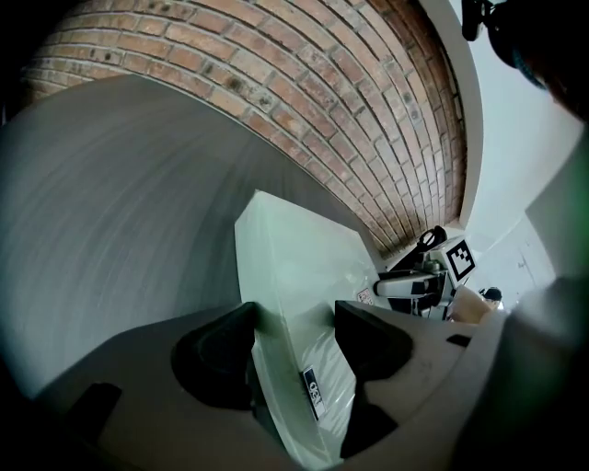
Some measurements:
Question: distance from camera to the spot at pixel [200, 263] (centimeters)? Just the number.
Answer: 11.3

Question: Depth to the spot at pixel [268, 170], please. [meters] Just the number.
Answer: 0.289

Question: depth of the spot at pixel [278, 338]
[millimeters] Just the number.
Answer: 73

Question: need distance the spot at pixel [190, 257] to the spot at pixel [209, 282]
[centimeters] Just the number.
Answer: 2.9

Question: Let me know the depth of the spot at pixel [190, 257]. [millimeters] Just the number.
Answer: 110

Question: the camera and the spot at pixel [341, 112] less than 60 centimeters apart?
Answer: Yes

